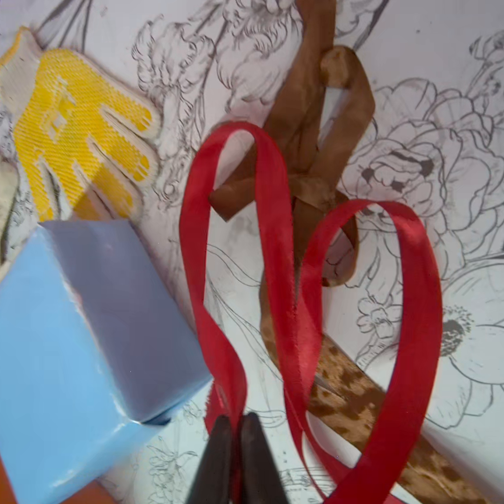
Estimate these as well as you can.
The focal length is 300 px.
sideways offset the smaller light blue paper-wrapped box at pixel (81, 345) vs gripper
[A] 0.087 m right
[B] 0.087 m left
[B]
sideways offset the shiny red satin ribbon vs gripper
[A] 0.065 m left
[B] 0.065 m right
[B]
Compute the depth of the shiny red satin ribbon in camera coordinates.
[A] 0.310 m
[B] 0.607 m
[C] 0.158 m
[D] 1.191 m
[C]
Teleop question: on the wrist feed, do I drive up or down to aim at the shiny red satin ribbon?
[A] down
[B] up
[A]
In the direction the gripper is pointing, how far off is the smaller light blue paper-wrapped box?
[A] 0.142 m
[B] 0.066 m
[B]
